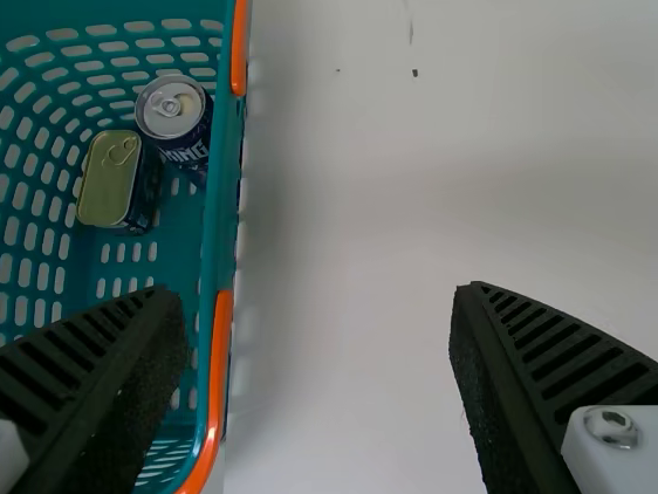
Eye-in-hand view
| the flat tin tip-to-tip length (millimeters) | 101 |
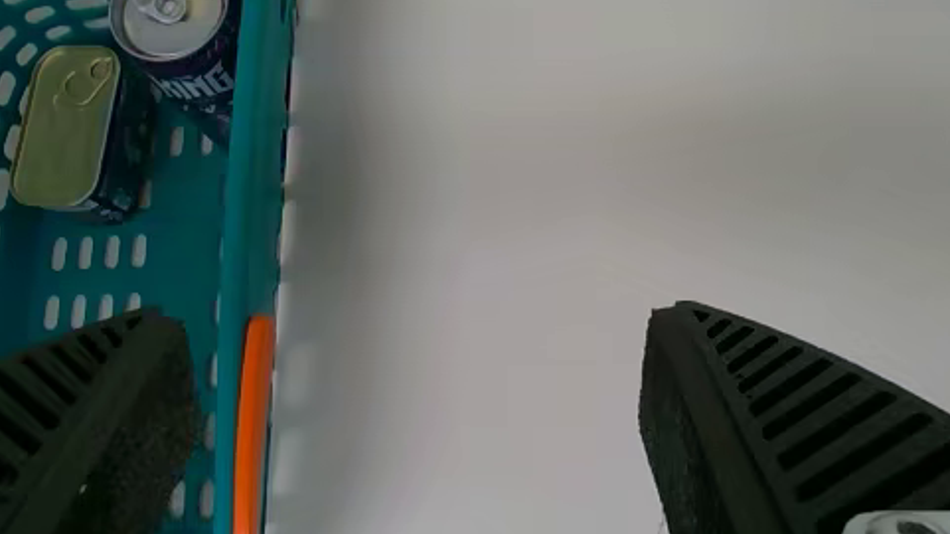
| the tin tip-to-tip length (millimeters) | 102 |
